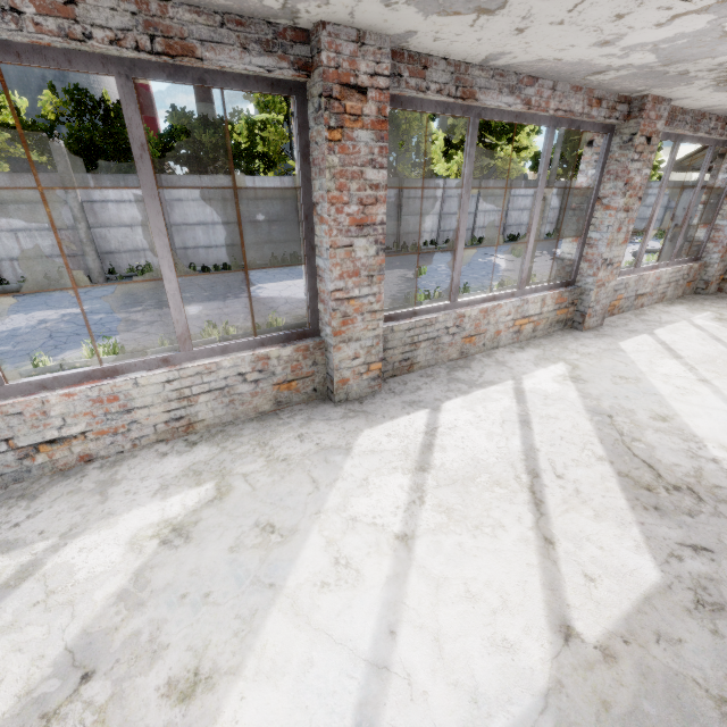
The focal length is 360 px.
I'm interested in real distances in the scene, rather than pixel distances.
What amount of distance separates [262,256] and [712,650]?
18217 millimetres

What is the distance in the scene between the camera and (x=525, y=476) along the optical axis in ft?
9.82

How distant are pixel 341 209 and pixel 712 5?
276 centimetres

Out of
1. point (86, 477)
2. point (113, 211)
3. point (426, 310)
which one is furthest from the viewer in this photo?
point (113, 211)

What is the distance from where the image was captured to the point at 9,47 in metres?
2.13

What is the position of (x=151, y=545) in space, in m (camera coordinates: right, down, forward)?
(-1.40, 1.21, 2.41)

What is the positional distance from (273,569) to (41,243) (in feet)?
55.3

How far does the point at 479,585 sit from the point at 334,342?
2.36 meters

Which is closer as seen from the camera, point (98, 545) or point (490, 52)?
point (98, 545)

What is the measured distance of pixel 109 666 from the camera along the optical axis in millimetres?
1807

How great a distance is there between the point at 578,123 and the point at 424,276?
410 inches

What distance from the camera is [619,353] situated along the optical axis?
5191mm

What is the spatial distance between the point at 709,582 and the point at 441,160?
88.8 ft

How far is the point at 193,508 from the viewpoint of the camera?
2691mm

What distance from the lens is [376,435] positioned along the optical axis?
3480 millimetres

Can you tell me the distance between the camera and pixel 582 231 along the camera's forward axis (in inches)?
218

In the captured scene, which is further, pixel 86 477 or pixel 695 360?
pixel 695 360

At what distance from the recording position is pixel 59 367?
284 inches

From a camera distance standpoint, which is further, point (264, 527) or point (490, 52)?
point (490, 52)

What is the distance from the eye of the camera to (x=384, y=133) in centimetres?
311

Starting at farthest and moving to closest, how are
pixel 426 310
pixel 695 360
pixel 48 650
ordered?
pixel 695 360, pixel 426 310, pixel 48 650

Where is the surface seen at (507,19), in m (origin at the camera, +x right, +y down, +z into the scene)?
(1.01, -2.43, 2.57)

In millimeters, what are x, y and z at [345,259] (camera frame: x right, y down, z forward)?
(-163, -965, 3375)
